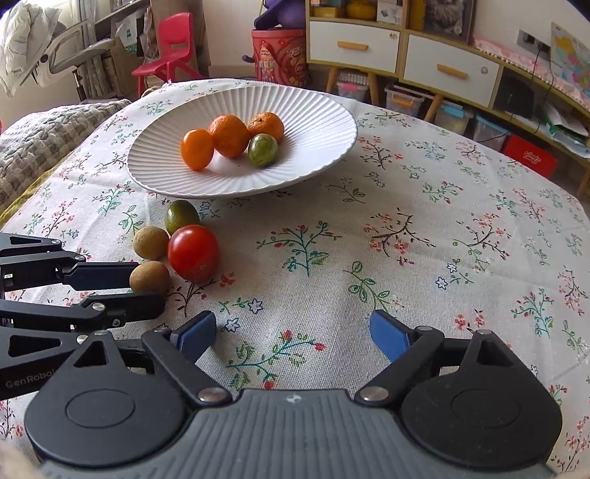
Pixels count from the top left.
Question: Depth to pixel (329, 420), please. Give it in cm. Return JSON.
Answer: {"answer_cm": 4.6}

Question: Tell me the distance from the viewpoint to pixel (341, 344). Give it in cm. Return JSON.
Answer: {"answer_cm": 14.6}

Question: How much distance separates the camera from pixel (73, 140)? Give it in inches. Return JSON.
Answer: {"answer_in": 12.9}

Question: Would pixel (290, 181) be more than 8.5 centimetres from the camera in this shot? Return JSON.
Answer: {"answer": true}

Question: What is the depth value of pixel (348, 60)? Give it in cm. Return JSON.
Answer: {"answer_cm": 88.8}

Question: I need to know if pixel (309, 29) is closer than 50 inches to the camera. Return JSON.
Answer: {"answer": true}

